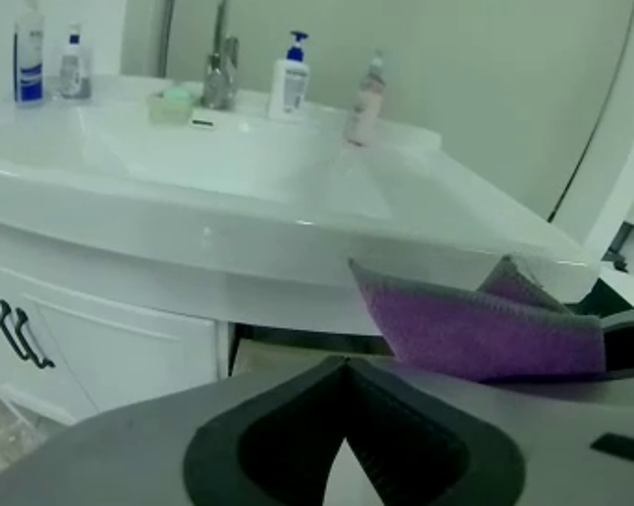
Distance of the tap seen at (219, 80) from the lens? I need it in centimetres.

Roughly 46.0cm

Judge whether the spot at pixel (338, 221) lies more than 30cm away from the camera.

No

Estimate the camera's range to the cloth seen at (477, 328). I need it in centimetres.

Roughly 10.9cm

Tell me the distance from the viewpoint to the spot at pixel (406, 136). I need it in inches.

Roughly 22.9in

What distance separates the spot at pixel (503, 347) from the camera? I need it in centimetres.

Roughly 10.4cm

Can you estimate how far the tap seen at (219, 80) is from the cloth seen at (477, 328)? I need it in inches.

Roughly 22.1in

